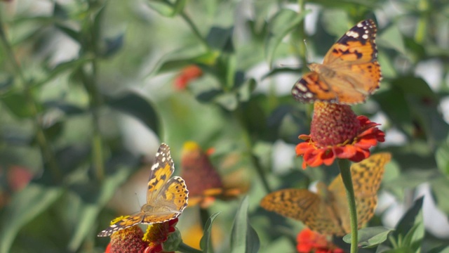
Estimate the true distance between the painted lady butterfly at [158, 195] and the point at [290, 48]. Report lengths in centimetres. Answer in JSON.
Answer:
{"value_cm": 22.5}
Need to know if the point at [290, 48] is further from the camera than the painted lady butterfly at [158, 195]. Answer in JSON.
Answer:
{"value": true}
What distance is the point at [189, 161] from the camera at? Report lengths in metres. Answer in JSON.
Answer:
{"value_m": 0.692}
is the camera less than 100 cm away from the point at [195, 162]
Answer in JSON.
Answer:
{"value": true}
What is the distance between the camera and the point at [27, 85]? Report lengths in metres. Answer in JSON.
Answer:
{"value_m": 0.726}
